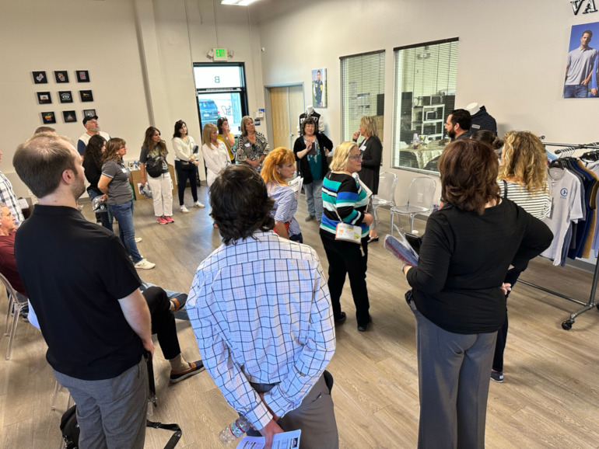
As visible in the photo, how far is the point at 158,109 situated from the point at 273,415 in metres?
8.80

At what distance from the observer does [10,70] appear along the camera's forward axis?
7.62 meters

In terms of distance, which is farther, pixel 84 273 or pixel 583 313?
pixel 583 313

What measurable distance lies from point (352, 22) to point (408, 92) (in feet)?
6.02

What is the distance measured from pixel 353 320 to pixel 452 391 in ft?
5.88

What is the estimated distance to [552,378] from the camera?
272 centimetres

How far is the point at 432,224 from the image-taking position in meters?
1.61

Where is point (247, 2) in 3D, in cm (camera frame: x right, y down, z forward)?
(-106, -456, 808)

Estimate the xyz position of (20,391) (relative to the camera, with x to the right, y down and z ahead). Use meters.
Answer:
(-2.00, 1.20, 2.82)

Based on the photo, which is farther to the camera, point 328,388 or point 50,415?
point 50,415

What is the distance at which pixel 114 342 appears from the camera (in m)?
1.60

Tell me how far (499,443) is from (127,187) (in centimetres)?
413

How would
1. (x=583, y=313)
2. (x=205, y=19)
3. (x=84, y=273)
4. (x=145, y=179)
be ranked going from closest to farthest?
1. (x=84, y=273)
2. (x=583, y=313)
3. (x=145, y=179)
4. (x=205, y=19)

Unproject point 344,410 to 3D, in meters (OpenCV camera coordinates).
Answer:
(0.29, 1.20, 2.53)

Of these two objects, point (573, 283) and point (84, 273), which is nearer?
point (84, 273)

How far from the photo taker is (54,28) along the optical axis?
789 cm

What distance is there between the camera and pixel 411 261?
77.5 inches

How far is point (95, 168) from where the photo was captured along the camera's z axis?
4516mm

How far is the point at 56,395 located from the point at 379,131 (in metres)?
5.91

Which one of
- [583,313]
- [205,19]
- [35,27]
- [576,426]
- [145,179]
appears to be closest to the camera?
[576,426]

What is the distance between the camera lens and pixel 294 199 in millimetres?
3203

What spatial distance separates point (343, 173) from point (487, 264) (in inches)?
59.0

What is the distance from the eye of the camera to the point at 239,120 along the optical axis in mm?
10336
